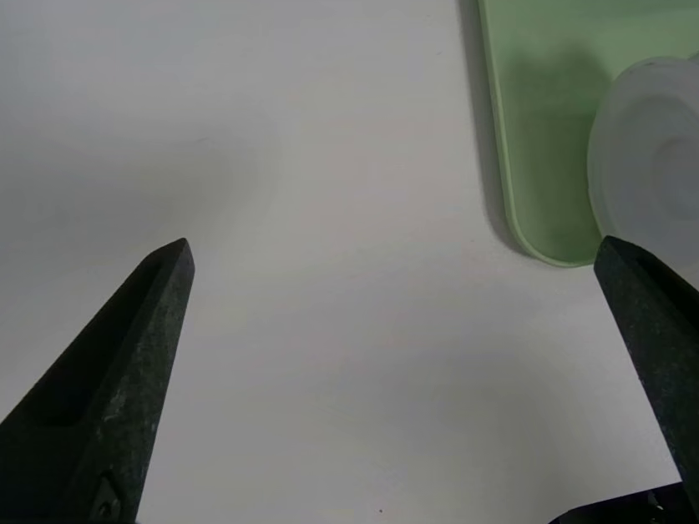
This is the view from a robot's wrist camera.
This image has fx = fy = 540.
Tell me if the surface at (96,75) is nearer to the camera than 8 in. Nope.
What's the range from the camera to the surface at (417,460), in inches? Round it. ~12 in.
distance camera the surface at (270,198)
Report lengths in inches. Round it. ~11 in.
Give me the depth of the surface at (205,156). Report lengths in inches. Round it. ~11 in.
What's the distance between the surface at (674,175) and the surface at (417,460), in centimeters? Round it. ~19 cm.
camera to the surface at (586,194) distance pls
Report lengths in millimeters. ~293 mm.
